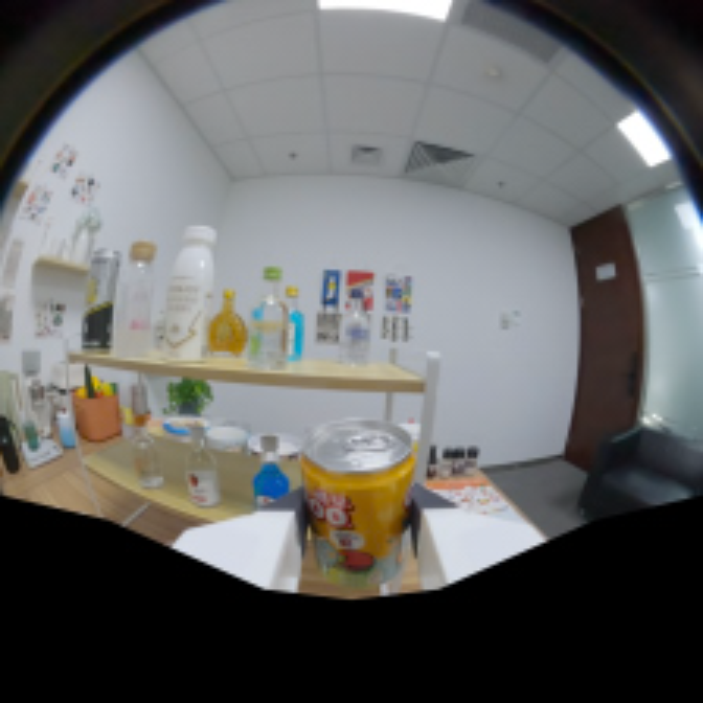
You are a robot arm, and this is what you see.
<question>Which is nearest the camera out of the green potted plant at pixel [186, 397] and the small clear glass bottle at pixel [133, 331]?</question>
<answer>the small clear glass bottle</answer>
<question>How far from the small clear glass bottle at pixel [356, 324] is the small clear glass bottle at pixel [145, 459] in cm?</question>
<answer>32.0 centimetres</answer>
